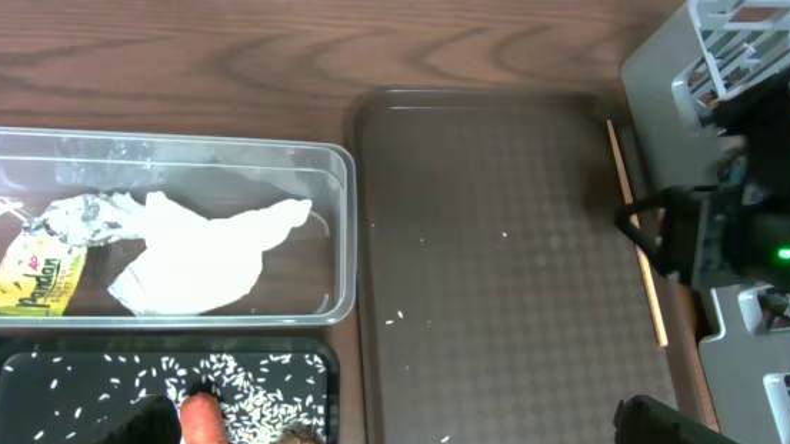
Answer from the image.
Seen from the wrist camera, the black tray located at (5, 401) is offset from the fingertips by 0.30 metres left.
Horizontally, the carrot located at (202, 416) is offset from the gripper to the left.
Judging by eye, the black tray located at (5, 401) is 0.35 metres from the camera.
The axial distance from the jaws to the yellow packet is 0.21 metres.
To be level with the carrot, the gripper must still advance 0.18 metres.
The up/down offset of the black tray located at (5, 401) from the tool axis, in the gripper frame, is 0.18 metres down.
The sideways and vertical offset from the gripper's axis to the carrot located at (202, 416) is 0.15 metres left and 0.18 metres down.
